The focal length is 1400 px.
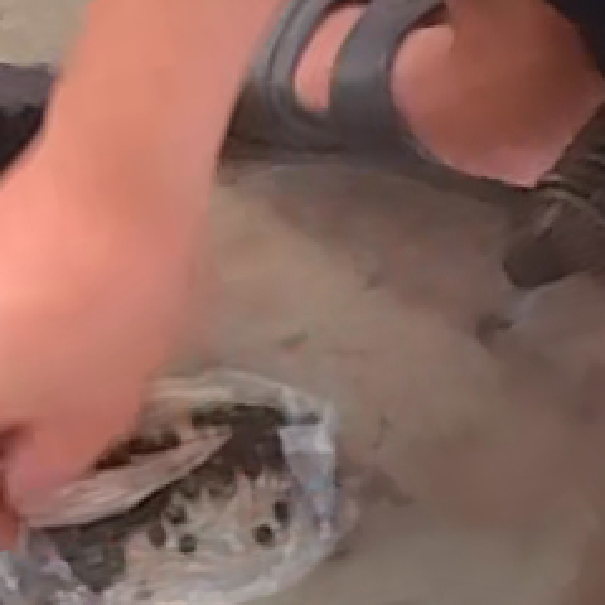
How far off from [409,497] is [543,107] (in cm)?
21.6

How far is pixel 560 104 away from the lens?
2.241ft

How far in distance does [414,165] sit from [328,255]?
0.233 feet

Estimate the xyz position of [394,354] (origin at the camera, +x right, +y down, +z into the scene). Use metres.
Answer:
(0.049, 0.028, 0.768)

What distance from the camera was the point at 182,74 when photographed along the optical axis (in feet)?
1.24

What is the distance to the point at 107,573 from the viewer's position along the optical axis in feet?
2.34

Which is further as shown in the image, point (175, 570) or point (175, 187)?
point (175, 570)

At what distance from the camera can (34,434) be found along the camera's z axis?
0.40 metres

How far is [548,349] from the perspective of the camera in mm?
779

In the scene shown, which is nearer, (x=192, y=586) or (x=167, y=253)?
(x=167, y=253)

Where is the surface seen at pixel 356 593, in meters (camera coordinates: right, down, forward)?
(0.028, 0.151, 0.729)

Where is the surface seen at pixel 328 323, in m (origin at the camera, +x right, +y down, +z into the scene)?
(0.014, 0.012, 0.763)

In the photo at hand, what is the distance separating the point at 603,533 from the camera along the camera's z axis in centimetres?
77.1

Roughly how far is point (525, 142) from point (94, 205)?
1.215 feet

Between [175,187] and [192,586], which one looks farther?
[192,586]

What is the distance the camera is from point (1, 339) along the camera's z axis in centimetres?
38.2

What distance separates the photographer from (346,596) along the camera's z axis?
72.6cm

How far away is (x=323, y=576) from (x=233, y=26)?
413 millimetres

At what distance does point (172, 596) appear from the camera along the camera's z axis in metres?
0.71

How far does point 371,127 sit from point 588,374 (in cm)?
18.0

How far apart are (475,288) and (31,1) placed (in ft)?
0.98
